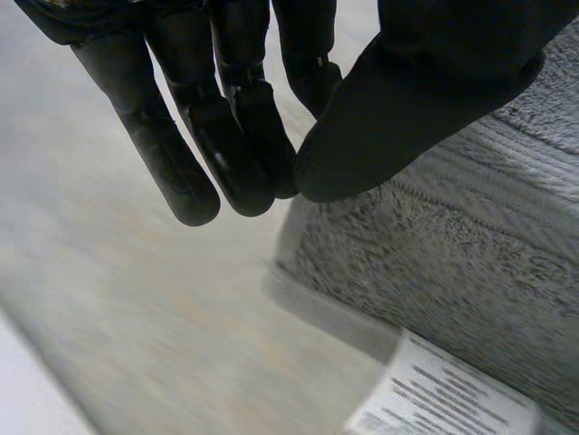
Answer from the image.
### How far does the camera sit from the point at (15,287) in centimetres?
60.6

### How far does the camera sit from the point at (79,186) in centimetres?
63.7

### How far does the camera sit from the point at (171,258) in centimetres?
58.1

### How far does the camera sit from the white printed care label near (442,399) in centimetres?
48.8

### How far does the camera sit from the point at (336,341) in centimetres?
52.2

